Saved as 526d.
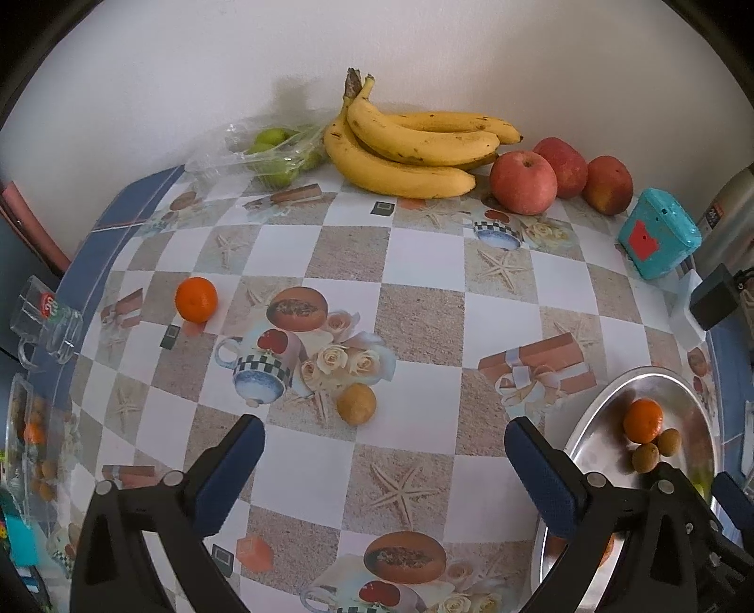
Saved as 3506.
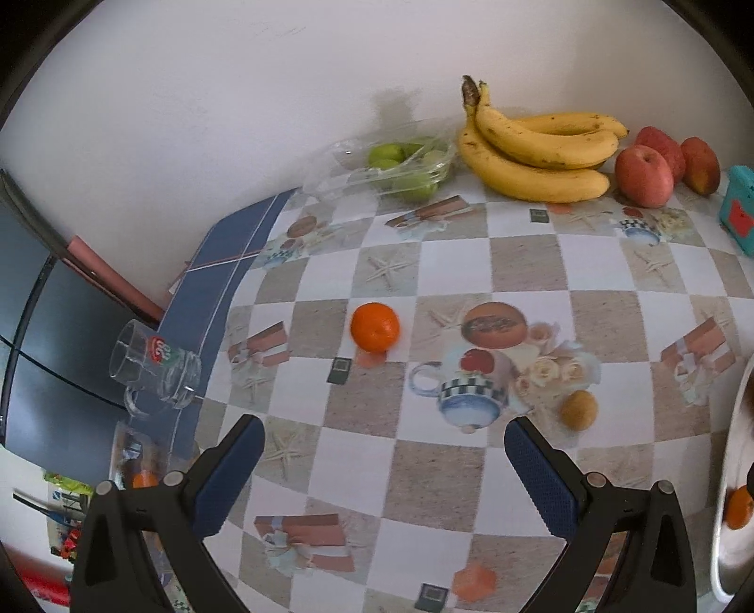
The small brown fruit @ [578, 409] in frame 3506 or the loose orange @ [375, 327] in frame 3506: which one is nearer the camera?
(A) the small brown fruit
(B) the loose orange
A
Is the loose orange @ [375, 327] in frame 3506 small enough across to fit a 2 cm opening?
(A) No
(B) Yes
A
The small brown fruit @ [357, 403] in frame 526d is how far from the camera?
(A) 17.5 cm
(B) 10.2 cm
A
